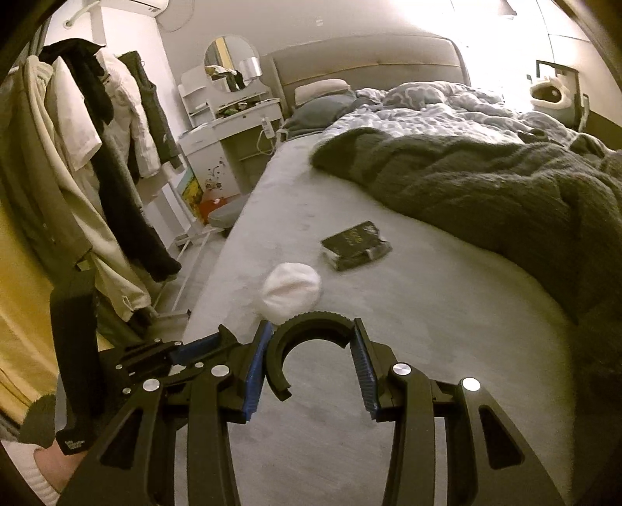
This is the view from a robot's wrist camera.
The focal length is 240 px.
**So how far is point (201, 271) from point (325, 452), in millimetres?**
1206mm

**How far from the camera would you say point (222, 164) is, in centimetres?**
155.6cm

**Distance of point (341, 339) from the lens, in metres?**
0.115m

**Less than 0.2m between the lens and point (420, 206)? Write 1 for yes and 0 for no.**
0

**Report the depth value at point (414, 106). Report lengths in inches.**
40.3in

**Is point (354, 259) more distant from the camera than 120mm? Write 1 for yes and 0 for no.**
1

